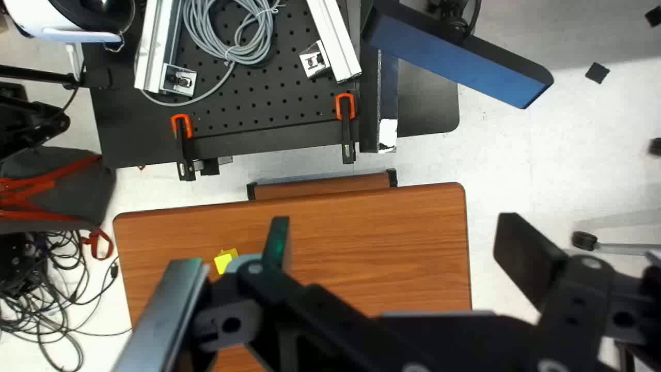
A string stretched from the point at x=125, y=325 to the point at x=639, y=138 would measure 2.07 metres.
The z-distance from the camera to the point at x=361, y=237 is 0.62 metres.
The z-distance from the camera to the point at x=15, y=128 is 0.56 metres.
